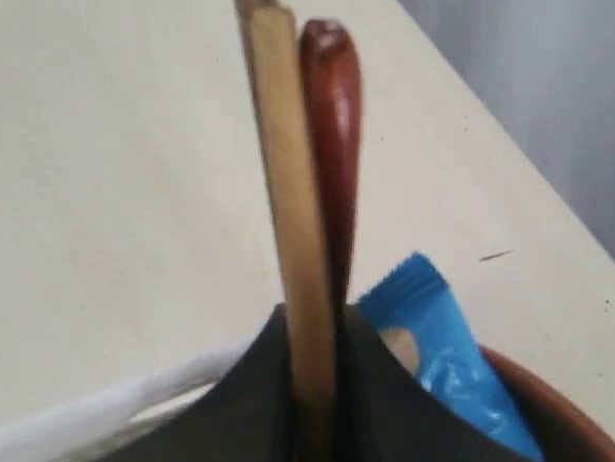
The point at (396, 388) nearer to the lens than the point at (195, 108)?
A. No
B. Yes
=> B
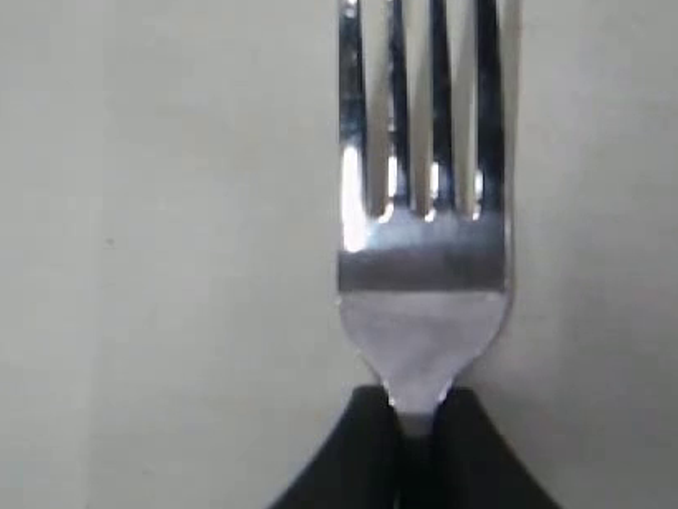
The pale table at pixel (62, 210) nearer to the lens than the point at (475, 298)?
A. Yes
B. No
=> B
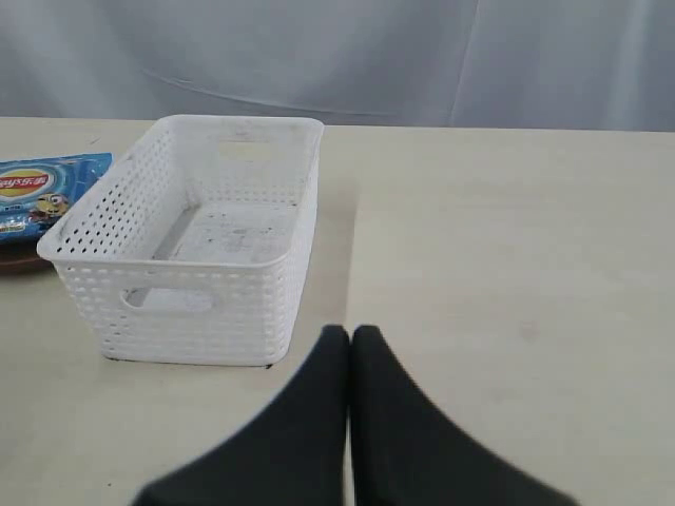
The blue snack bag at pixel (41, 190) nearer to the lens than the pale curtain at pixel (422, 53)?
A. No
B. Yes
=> B
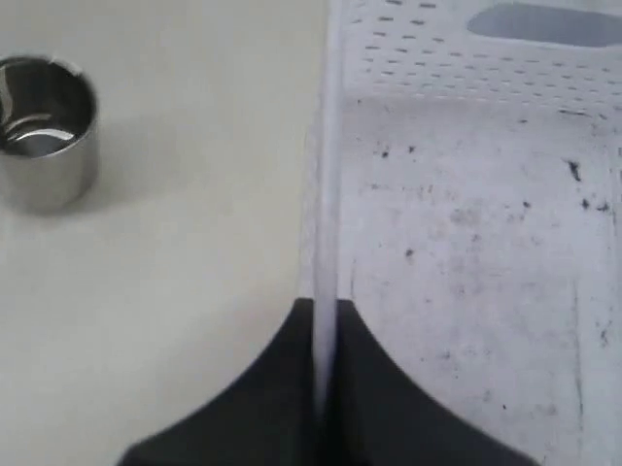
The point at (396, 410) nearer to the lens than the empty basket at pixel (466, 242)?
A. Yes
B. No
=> A
